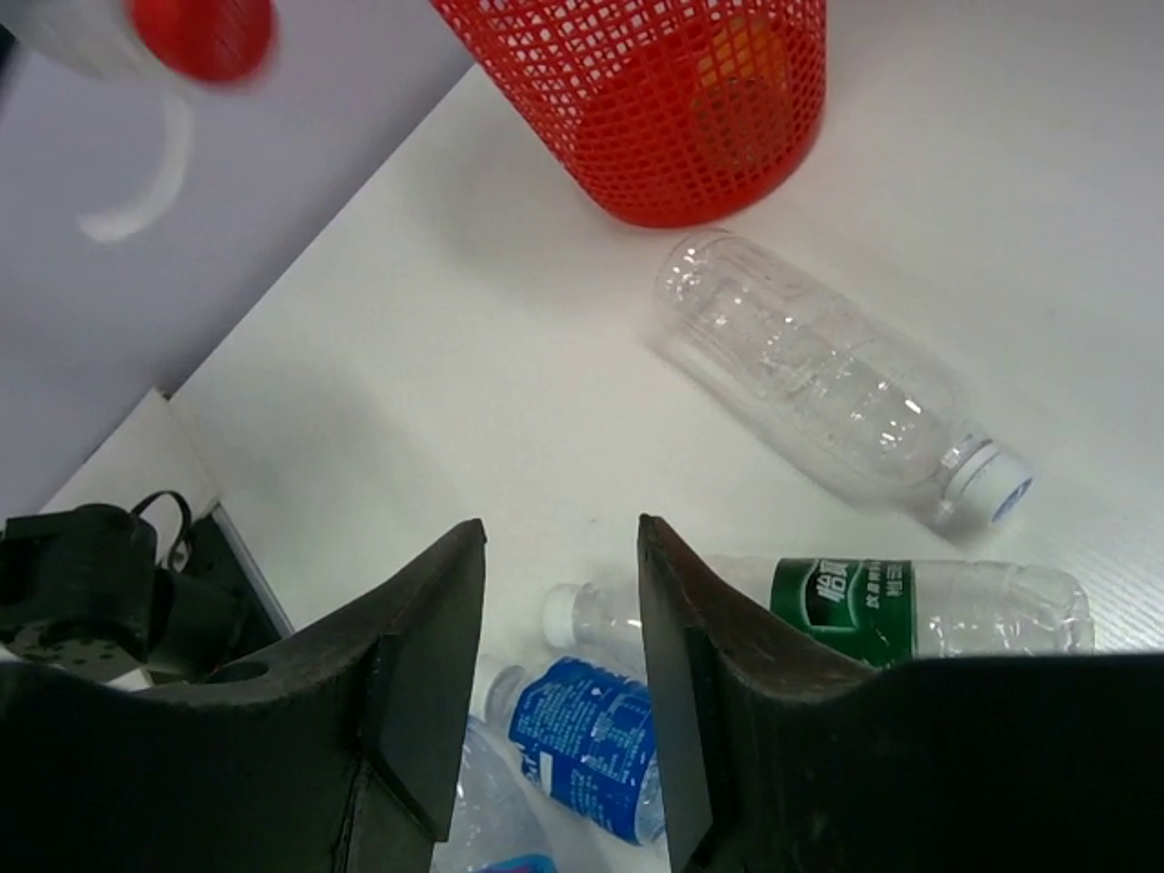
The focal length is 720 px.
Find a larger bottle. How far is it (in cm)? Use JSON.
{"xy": [819, 377], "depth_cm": 37.5}
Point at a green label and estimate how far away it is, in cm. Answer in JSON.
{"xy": [850, 604], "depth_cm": 28.1}
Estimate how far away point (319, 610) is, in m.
0.471
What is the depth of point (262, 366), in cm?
61.0
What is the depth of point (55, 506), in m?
0.653
